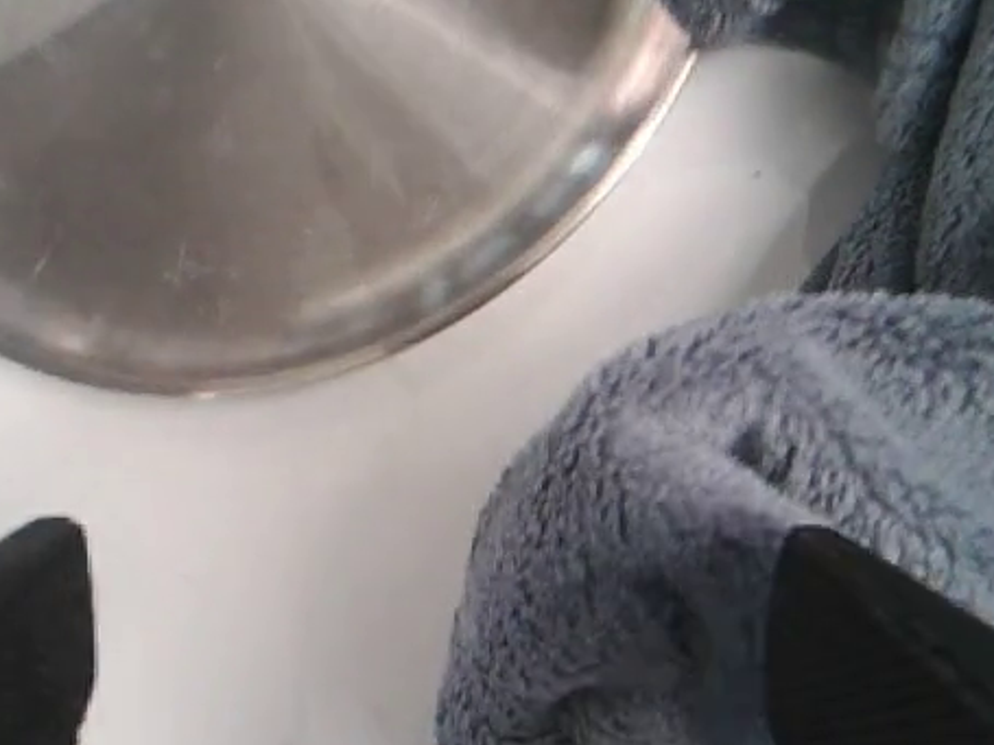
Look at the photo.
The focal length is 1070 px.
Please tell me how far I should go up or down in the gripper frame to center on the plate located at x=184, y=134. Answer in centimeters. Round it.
Up by 3 cm.

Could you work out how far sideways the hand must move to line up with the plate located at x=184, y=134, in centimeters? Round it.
Left by 6 cm.

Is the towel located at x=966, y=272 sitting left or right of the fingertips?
Right.

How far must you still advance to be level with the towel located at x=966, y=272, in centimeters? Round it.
9 cm.

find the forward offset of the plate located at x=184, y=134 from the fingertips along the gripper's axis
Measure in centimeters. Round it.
19 cm.

